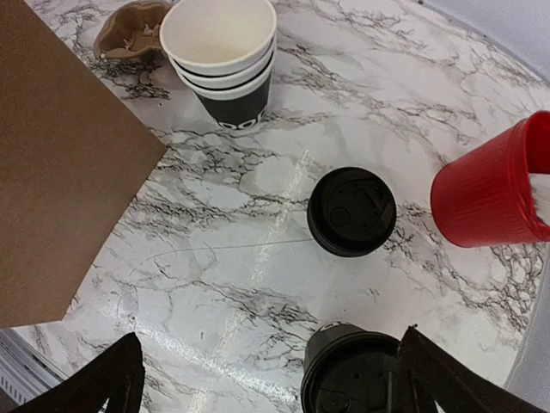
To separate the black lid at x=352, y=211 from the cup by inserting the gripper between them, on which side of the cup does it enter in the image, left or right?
right
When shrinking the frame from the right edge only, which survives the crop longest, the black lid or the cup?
the cup
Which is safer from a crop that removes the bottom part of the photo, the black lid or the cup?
the cup
